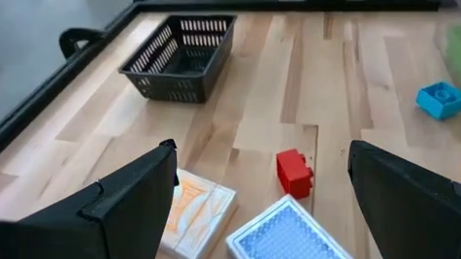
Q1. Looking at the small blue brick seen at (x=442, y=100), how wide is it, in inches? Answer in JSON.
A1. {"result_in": 1.5}

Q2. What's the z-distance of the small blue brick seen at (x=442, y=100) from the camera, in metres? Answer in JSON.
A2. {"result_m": 0.324}

